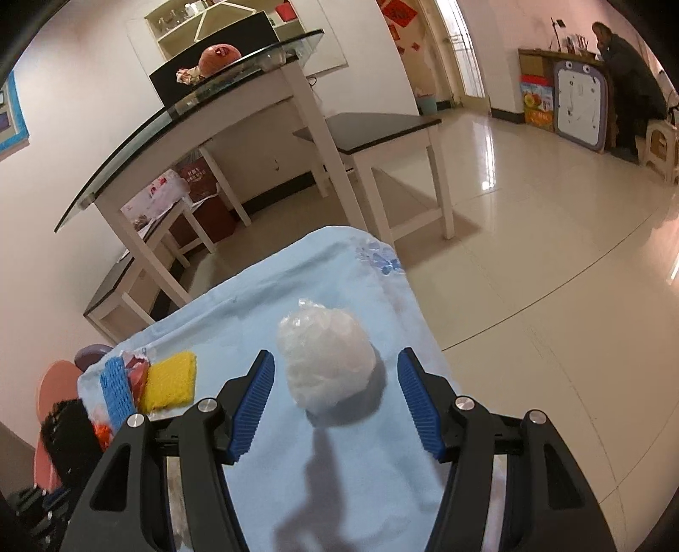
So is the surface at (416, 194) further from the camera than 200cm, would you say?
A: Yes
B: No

B

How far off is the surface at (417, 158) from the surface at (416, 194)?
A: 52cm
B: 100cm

A

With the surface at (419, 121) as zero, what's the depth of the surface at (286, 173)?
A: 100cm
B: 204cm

A

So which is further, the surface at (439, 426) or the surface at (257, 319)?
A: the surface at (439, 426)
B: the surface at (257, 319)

B

